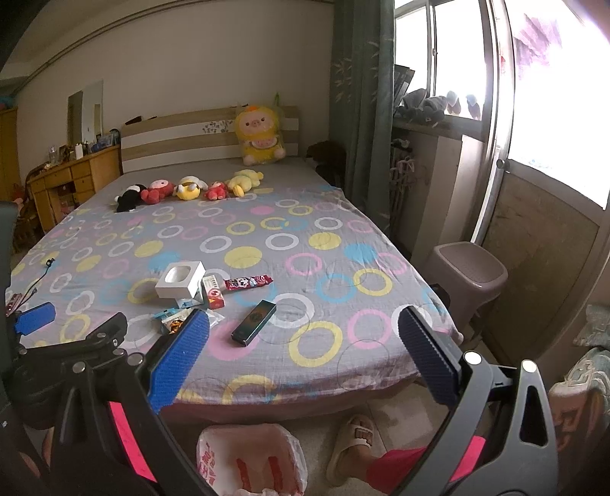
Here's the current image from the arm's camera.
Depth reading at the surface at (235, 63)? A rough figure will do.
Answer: Approximately 1608 millimeters
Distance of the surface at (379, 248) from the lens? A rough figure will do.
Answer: Approximately 725 millimeters
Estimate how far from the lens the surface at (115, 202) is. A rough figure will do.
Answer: Approximately 1089 millimeters
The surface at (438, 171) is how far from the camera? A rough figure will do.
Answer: Approximately 933 millimeters
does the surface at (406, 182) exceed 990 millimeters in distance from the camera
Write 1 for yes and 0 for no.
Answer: 1
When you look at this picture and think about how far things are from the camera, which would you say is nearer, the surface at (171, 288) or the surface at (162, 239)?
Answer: The surface at (171, 288)
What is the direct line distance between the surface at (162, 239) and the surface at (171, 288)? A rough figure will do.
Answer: Approximately 390 millimeters
